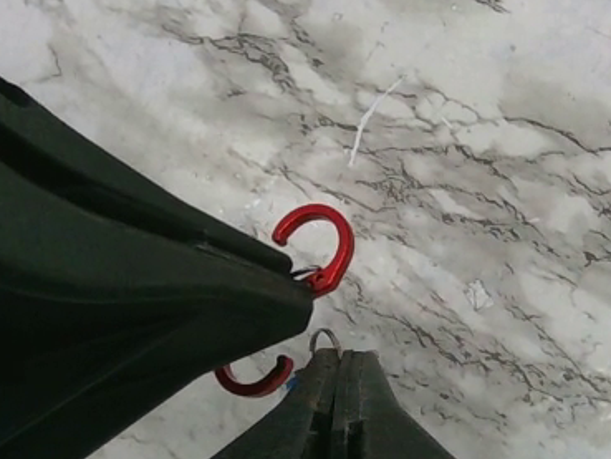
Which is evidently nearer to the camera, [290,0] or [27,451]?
[27,451]

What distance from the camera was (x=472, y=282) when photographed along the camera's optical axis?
9.39 inches

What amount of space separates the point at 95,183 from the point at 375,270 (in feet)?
0.51

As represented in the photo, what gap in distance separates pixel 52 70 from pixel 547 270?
0.23m

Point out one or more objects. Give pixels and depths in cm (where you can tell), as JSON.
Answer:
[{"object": "red clip", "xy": [317, 247], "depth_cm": 25.7}, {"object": "small metal ring", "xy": [323, 340]}]

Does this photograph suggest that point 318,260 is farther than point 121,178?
Yes

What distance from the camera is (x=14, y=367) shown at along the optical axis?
0.11 m

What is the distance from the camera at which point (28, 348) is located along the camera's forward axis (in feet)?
0.37

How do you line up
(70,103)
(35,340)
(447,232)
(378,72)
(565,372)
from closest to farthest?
(35,340) → (565,372) → (447,232) → (378,72) → (70,103)

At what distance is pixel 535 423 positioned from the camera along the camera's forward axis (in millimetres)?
221

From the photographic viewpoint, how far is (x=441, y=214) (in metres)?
0.25

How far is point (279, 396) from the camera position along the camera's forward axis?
246 mm

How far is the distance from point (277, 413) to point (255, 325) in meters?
0.04

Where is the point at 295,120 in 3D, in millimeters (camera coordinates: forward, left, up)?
(272, 3, 44)

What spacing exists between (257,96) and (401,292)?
10.2cm

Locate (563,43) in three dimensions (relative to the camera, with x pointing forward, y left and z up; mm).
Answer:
(253, -102, 73)

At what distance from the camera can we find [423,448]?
8.5 cm

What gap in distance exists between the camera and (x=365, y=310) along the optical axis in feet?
0.81
